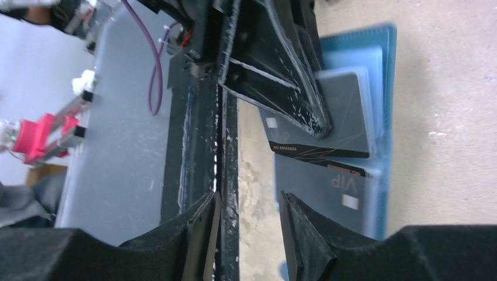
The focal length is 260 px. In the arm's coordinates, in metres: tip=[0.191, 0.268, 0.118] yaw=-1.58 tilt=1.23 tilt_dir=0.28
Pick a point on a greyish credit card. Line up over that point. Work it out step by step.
Greyish credit card: at (344, 83)
Going straight down, the gripper lands at: (324, 219)
Error right in the picture ~ 0.059 m
Error up in the picture ~ 0.066 m
Picture right, in the arm's axes = (cos(yaw), sin(yaw)) = (cos(-1.58), sin(-1.58)) = (-0.009, -1.000)
Picture up, in the arm's axes = (-sin(yaw), cos(yaw)) = (1.000, -0.009)
Move = error right * picture right + error up * picture up = 0.059 * (-0.009, -1.000) + 0.066 * (1.000, -0.009) = (0.065, -0.060) m
Goal = tip + move = (0.191, 0.268) + (0.065, -0.060) = (0.256, 0.208) m
Length of the move = sqrt(0.065**2 + (-0.060)**2) = 0.088 m
Lined up before moving (within 0.02 m)? 0.088 >= 0.02, so no
